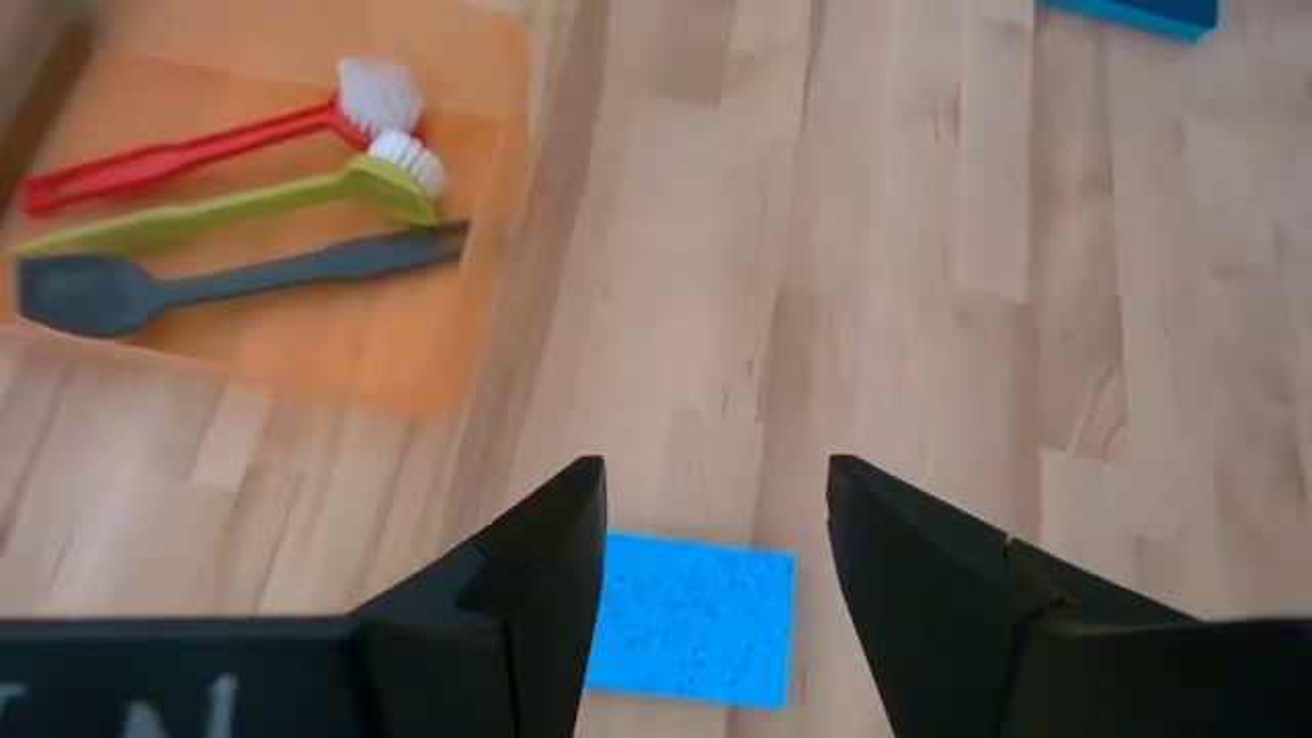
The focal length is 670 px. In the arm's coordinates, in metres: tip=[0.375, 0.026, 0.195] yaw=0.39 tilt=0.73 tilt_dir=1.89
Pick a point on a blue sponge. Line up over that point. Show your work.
Blue sponge: at (693, 618)
Spot straight below the gripper: (661, 581)
Error right in the picture: about 0.014 m
Error up in the picture: about -0.014 m
Picture right, in the arm's axes = (cos(yaw), sin(yaw)) = (cos(0.39), sin(0.39)) = (0.925, 0.380)
Picture up, in the arm's axes = (-sin(yaw), cos(yaw)) = (-0.380, 0.925)
Move = error right * picture right + error up * picture up = 0.014 * (0.925, 0.380) + (-0.014) * (-0.380, 0.925) = (0.018, -0.008) m
Target = tip + move = (0.375, 0.026) + (0.018, -0.008) = (0.393, 0.018) m
Length of the move = sqrt(0.018^2 + (-0.008)^2) = 0.01970 m
Lined up to begin with (within 0.02 m)? 0.01970 < 0.02, so yes
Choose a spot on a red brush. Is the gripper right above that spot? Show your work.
Red brush: at (376, 105)
Spot straight below the gripper: (661, 581)
Error right in the picture: about -0.138 m
Error up in the picture: about 0.214 m
Picture right, in the arm's axes = (cos(yaw), sin(yaw)) = (cos(0.39), sin(0.39)) = (0.925, 0.380)
Picture up, in the arm's axes = (-sin(yaw), cos(yaw)) = (-0.380, 0.925)
Move = error right * picture right + error up * picture up = -0.138 * (0.925, 0.380) + 0.214 * (-0.380, 0.925) = (-0.209, 0.146) m
Target = tip + move = (0.375, 0.026) + (-0.209, 0.146) = (0.166, 0.172) m
Length of the move = sqrt((-0.209)^2 + 0.146^2) = 0.255 m
Lined up (within 0.02 m)? 0.255 >= 0.02, so no
